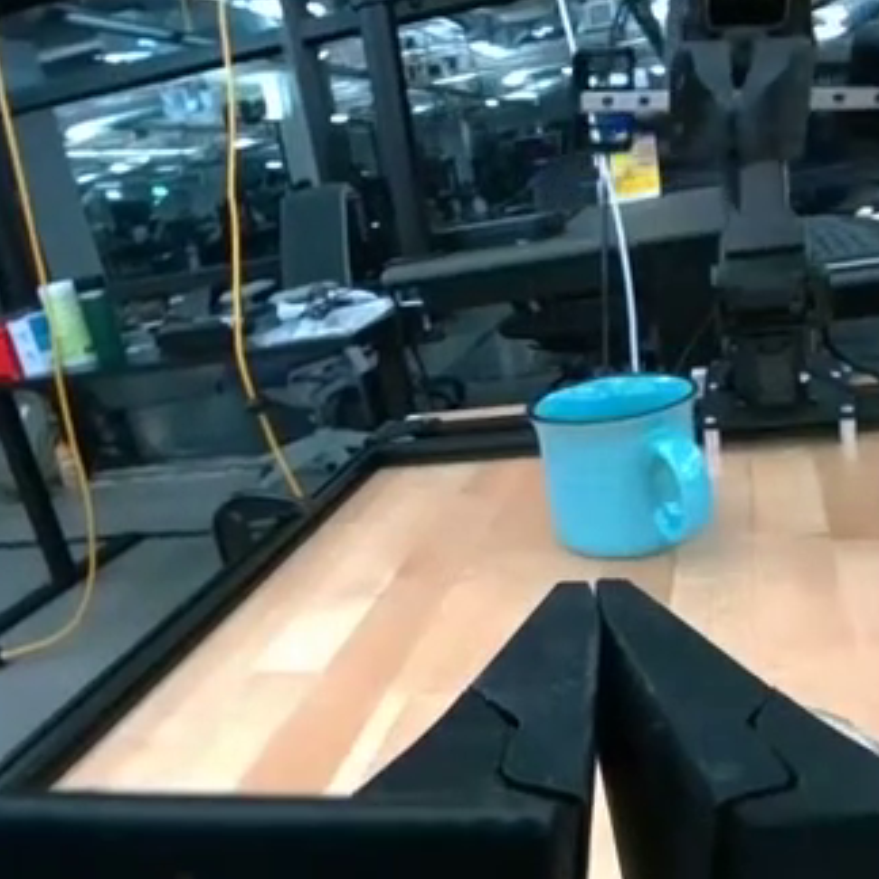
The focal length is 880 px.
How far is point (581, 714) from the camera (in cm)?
7.2
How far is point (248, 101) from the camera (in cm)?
345.8
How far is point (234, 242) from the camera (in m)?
3.285
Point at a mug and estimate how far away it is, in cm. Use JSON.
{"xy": [622, 467], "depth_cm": 52.7}
